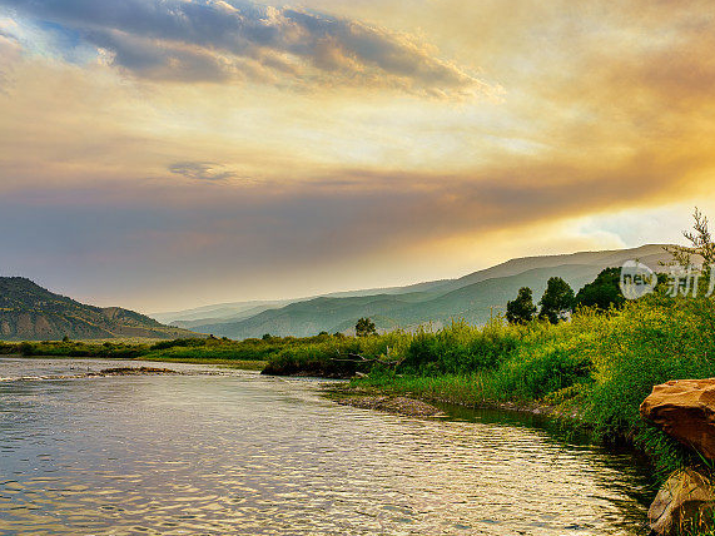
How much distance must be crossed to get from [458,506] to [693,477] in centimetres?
527

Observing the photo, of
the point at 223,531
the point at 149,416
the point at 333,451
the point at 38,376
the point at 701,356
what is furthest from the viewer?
the point at 38,376

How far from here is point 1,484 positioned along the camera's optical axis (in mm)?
17217

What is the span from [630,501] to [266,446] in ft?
43.0

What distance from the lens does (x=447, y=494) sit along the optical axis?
16257mm

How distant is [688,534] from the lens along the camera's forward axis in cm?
1061

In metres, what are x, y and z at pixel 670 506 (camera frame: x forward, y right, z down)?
(11.50, 5.68, 4.34)

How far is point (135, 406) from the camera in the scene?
3813 cm

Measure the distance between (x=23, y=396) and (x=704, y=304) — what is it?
131 ft

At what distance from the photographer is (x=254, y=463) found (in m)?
20.4

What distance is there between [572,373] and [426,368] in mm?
19934

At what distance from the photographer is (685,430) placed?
38.8 ft

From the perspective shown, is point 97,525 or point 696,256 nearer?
point 97,525

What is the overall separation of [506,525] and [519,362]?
92.1ft

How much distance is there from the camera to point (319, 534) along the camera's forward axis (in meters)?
12.9

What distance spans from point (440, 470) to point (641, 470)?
6203 millimetres

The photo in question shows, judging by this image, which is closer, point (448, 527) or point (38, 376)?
point (448, 527)

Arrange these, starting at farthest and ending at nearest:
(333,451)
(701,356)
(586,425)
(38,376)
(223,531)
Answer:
(38,376) → (586,425) → (333,451) → (701,356) → (223,531)

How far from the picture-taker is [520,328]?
49.7 metres

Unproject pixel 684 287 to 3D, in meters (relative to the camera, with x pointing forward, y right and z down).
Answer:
(21.80, 11.20, 0.67)

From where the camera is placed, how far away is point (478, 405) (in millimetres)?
41074

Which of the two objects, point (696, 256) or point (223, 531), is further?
point (696, 256)

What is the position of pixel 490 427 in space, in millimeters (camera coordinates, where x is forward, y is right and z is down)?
(29860, 6150, 7400)
